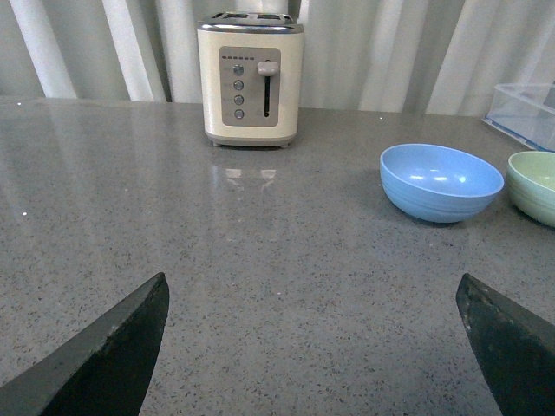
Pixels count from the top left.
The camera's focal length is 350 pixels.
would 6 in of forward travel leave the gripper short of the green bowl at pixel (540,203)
yep

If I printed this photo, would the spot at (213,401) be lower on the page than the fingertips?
yep

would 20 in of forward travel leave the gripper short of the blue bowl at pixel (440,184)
nope

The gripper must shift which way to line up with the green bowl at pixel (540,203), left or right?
right

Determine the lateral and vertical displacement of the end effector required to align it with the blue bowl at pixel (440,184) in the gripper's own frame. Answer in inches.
right by 8.3, down by 5.1

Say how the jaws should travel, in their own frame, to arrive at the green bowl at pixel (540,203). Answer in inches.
right by 11.5, down by 4.6, forward by 10.5

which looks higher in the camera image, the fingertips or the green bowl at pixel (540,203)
the green bowl at pixel (540,203)

